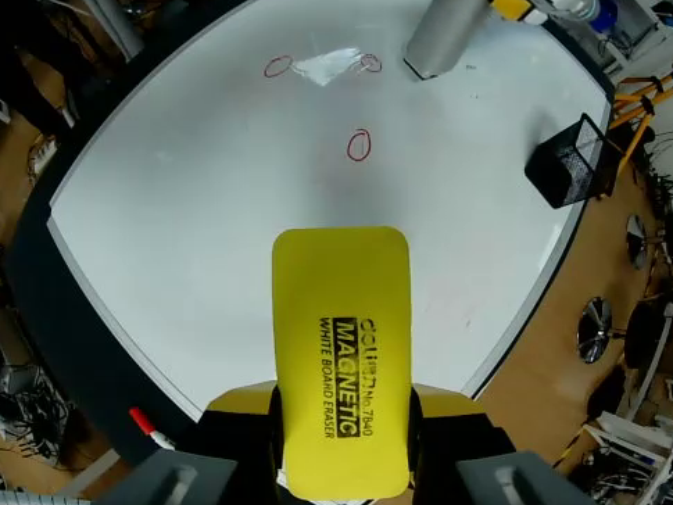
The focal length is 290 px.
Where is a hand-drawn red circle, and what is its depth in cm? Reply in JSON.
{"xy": [364, 149], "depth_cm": 29.7}
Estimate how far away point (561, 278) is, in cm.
116.4
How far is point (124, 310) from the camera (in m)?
0.26
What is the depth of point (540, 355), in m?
1.13
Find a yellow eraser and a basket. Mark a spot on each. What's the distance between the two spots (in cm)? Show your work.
Yellow eraser: at (340, 292), depth ≈ 9.2 cm
Basket: at (571, 167), depth ≈ 24.4 cm
Offset in the image plane ≈ 27.9 cm
Depth offset = 24.4 − 9.2 = 15.2 cm
Straight-line distance = √(offset in the image plane² + depth offset²) = √(27.9² + 15.2²) = 31.8 cm
